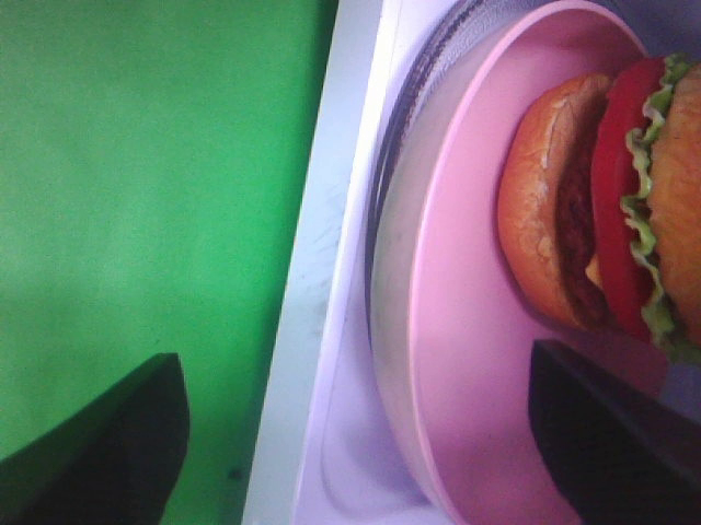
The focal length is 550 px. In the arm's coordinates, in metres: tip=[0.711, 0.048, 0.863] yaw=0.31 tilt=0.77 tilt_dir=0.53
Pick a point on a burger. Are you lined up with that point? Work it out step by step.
Burger: at (599, 199)
Spot straight below the gripper: (153, 291)
Error right in the image ≈ 0.099 m
Error up in the image ≈ 0.034 m
Image right, in the arm's axes = (cos(yaw), sin(yaw)) = (cos(0.31), sin(0.31)) = (0.952, 0.305)
Image up, in the arm's axes = (-sin(yaw), cos(yaw)) = (-0.305, 0.952)
Move = error right · image right + error up · image up = 0.099 · (0.952, 0.305) + 0.034 · (-0.305, 0.952) = (0.084, 0.063) m
Goal = tip + move = (0.711, 0.048) + (0.084, 0.063) = (0.795, 0.111) m
Distance to move = √(0.084² + 0.063²) = 0.105 m
Lined up (within 0.02 m)? 0.105 ≥ 0.02, so no
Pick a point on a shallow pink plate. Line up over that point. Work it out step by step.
Shallow pink plate: at (456, 330)
Spot straight below the gripper: (153, 291)
Error right in the image ≈ 0.089 m
Error up in the image ≈ -0.020 m
Image right, in the arm's axes = (cos(yaw), sin(yaw)) = (cos(0.31), sin(0.31)) = (0.952, 0.305)
Image up, in the arm's axes = (-sin(yaw), cos(yaw)) = (-0.305, 0.952)
Move = error right · image right + error up · image up = 0.089 · (0.952, 0.305) + (-0.020) · (-0.305, 0.952) = (0.091, 0.008) m
Goal = tip + move = (0.711, 0.048) + (0.091, 0.008) = (0.802, 0.056) m
Distance to move = √(0.091² + 0.008²) = 0.091 m
Lined up to begin with (within 0.02 m)? 0.091 ≥ 0.02, so no
